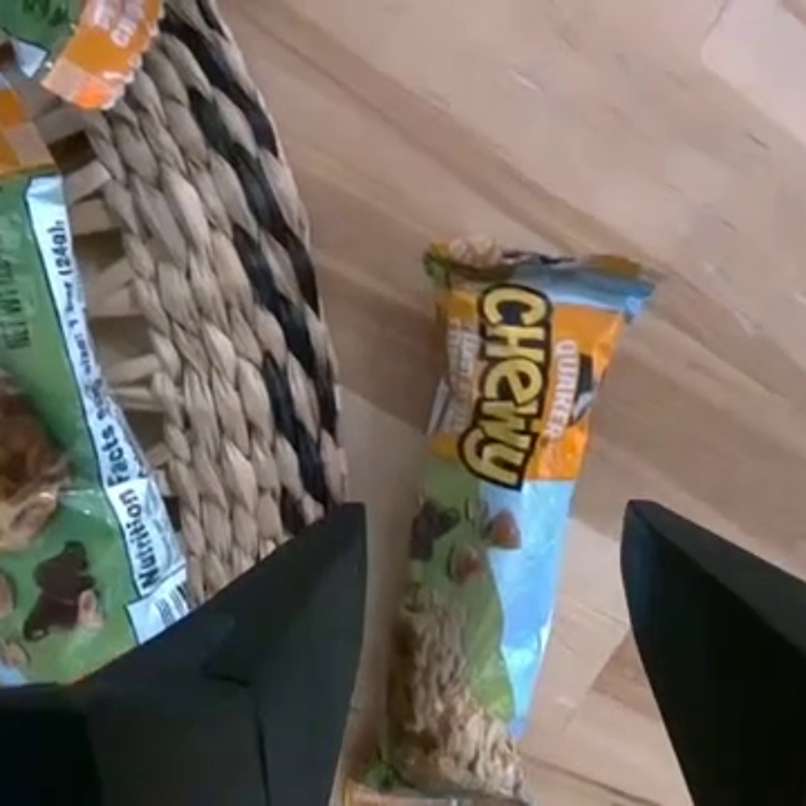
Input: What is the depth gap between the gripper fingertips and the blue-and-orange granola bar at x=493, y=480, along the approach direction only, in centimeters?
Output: 2.5 cm
